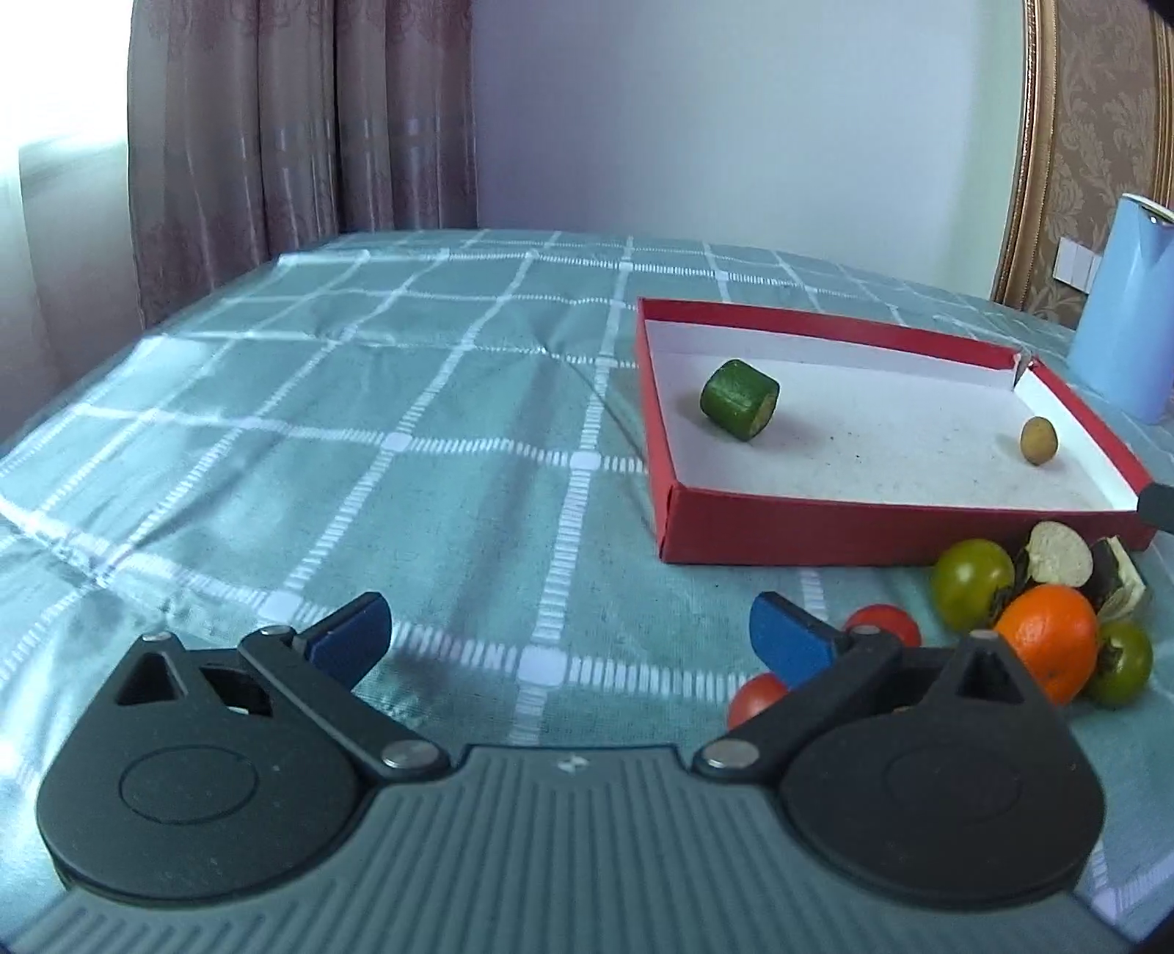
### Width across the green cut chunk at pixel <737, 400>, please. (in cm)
~3.5cm.

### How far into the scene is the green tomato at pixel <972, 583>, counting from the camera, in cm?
~14.6cm.

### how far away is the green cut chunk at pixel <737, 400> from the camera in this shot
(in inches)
~9.5in.

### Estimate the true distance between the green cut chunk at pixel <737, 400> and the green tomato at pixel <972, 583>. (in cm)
~13.2cm.

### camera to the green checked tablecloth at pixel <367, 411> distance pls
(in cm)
~26.7cm.

